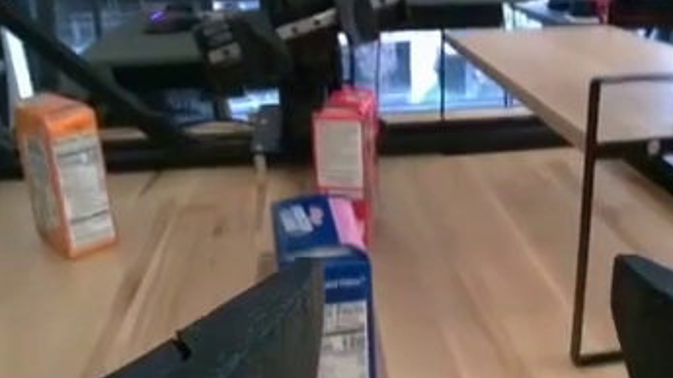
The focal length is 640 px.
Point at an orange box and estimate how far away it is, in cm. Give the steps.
Location: (55, 121)
Edges: (48, 94), (82, 254)
Span in pixels = √((82 − 48)² + (254 − 94)²) = 164 px
True span ≈ 13.5 cm
Distance = focal length × true span ÷ span in pixels = 640 × 13.5 ÷ 164 = 52.7 cm
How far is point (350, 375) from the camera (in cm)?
29.4
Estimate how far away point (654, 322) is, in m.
0.090
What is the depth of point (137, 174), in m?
0.715
